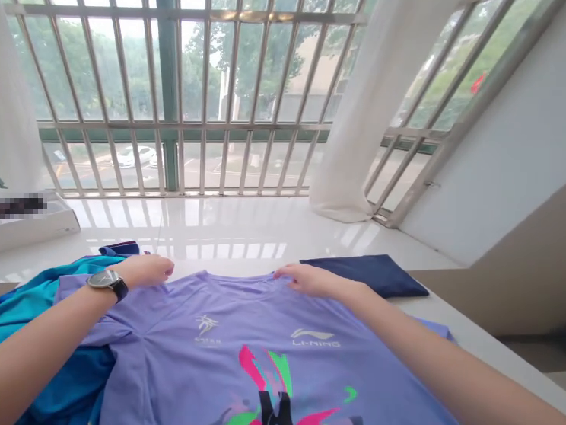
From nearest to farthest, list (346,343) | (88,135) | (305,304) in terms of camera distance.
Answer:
(346,343)
(305,304)
(88,135)

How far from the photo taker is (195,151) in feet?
3.334

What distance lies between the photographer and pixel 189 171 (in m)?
1.068

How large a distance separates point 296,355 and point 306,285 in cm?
14.0

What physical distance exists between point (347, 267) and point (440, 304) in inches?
7.13

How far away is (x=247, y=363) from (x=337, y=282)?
0.719 feet

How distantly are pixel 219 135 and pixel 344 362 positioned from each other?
1024mm

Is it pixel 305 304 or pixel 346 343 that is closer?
pixel 346 343

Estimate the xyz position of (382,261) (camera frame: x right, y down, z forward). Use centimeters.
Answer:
(22.1, 15.9, 67.9)

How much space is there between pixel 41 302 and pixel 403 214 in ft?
3.780

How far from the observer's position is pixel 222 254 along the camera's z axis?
4.893 feet

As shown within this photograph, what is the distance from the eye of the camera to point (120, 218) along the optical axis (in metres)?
1.103

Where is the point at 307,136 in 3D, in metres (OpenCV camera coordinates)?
(0.083, -0.437, 1.177)

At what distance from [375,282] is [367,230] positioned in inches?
27.30

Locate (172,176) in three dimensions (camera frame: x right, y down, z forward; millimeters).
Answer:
(-533, -241, 1083)

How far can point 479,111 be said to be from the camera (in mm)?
890

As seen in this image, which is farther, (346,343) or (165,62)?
(165,62)

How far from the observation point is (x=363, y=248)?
4.152 feet

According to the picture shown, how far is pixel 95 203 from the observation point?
0.986 m

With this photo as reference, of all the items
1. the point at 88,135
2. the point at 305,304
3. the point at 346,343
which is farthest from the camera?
the point at 88,135

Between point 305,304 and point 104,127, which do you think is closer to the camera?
point 305,304

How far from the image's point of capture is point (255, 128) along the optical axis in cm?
106.2

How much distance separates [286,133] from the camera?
1132 millimetres
